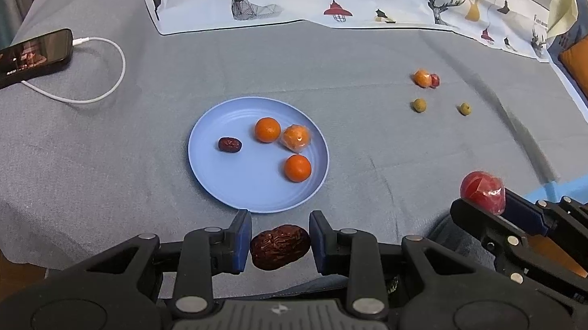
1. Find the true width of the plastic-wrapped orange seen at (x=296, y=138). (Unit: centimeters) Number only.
4.0
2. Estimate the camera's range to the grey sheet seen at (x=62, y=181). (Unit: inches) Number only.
9.1
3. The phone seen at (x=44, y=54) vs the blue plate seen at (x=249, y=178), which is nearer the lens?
phone
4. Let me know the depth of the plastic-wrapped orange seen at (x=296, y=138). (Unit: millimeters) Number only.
426
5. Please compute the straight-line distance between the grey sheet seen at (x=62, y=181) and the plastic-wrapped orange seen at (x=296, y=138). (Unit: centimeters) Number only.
30.5
